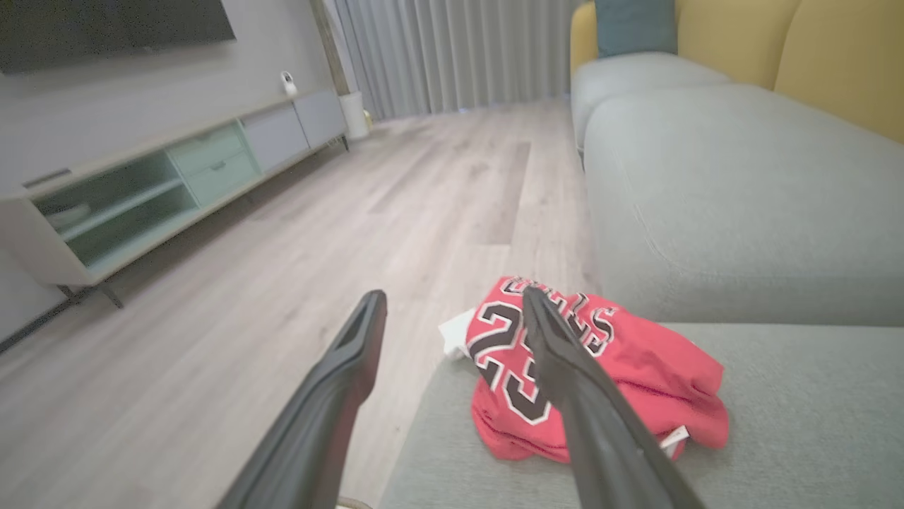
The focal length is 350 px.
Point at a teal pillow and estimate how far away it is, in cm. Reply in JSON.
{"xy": [635, 22], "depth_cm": 200.9}
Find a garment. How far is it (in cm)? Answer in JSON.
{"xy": [664, 372], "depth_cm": 24.0}
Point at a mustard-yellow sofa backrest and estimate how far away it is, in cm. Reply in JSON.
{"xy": [811, 48], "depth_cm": 92.1}
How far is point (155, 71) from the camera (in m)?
1.726
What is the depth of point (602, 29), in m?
2.091
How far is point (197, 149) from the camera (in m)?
1.636
